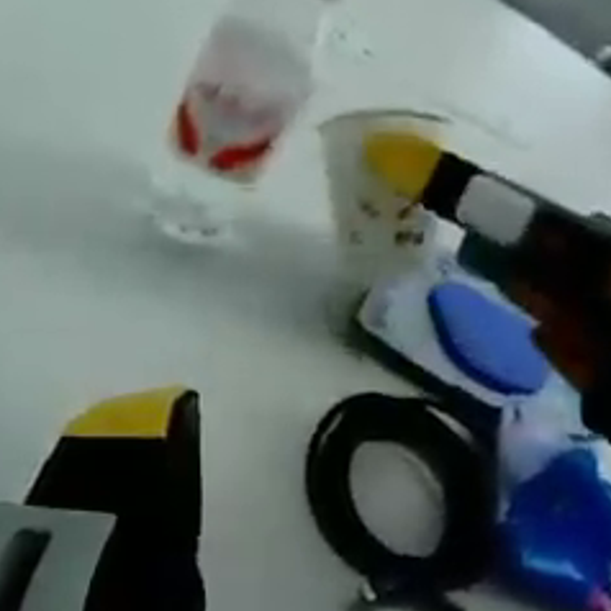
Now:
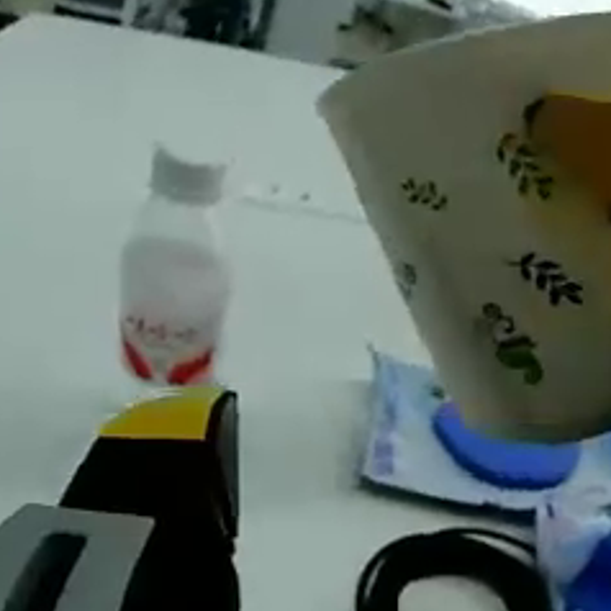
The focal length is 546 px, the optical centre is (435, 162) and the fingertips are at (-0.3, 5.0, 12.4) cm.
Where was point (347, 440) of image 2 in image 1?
[341, 283]
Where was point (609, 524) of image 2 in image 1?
[568, 445]
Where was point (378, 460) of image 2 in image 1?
[373, 311]
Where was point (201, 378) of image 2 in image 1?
[248, 171]
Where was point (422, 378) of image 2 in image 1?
[438, 250]
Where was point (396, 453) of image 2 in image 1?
[391, 310]
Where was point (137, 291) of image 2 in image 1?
[216, 63]
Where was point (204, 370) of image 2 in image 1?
[254, 162]
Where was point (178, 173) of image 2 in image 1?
out of view
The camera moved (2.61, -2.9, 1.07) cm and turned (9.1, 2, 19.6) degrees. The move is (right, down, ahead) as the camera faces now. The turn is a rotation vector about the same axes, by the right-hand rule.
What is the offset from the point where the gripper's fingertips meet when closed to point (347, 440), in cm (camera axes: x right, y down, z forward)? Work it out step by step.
Same point in image 1: (341, 283)
Lens distortion: too large to triangulate
Depth ≈ 30.3 cm
Right of the camera ≈ -5.5 cm
Down from the camera ≈ 17.2 cm
Offset = (right, down, depth) - fingertips = (-5.5, 17.2, 30.3) - (-0.3, 5.0, 12.4) = (-5.2, 12.2, 17.9) cm
Between the fingers? no
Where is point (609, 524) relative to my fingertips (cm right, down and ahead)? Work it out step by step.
Same point in image 1: (568, 445)
Lens distortion: too large to triangulate
Depth ≈ 21.7 cm
Right of the camera ≈ 8.6 cm
Down from the camera ≈ 18.0 cm
Offset = (right, down, depth) - fingertips = (8.6, 18.0, 21.7) - (-0.3, 5.0, 12.4) = (8.9, 13.0, 9.3) cm
Between the fingers? no
